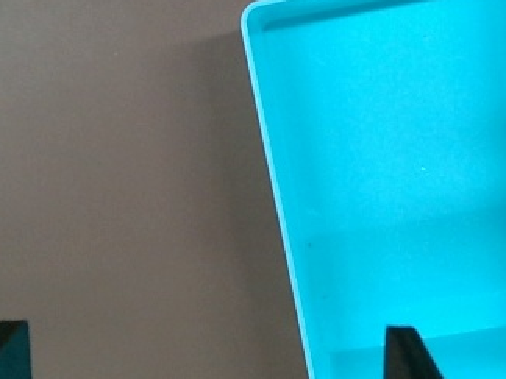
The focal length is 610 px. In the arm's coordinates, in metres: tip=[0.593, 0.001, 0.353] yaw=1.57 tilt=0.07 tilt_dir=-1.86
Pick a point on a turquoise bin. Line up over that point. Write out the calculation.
Turquoise bin: at (441, 102)
Where the gripper would land: (262, 148)
Error right in the image ≈ 0.150 m
Error up in the image ≈ 0.039 m
Image right, in the arm's axes = (cos(yaw), sin(yaw)) = (cos(1.57), sin(1.57)) = (0.001, 1.000)
Image up, in the arm's axes = (-sin(yaw), cos(yaw)) = (-1.000, 0.001)
Move = error right · image right + error up · image up = 0.150 · (0.001, 1.000) + 0.039 · (-1.000, 0.001) = (-0.039, 0.150) m
New position = tip + move = (0.593, 0.001) + (-0.039, 0.150) = (0.554, 0.151) m
Distance to move = √((-0.039)² + 0.150²) = 0.155 m
Already lined up (within 0.02 m)? 0.155 ≥ 0.02, so no
